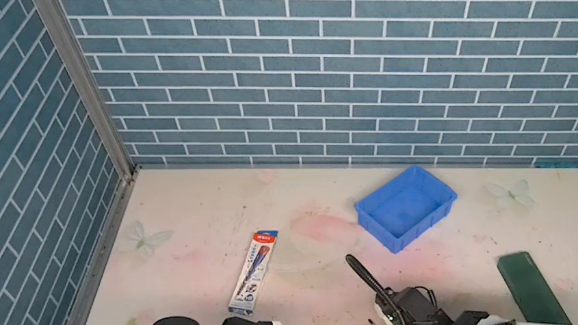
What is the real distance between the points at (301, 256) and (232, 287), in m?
0.16
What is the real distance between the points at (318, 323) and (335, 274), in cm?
11.3
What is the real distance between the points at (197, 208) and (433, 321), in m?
0.66
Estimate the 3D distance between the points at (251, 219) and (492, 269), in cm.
53.5
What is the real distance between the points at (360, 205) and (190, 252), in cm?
37.8
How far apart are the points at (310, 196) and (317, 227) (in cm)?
9.1
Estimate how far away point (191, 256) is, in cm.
106.5
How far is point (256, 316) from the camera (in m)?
0.98
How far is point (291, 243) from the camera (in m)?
1.09
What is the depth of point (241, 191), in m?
1.19
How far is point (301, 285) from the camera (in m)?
1.02
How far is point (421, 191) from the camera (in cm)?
117.2
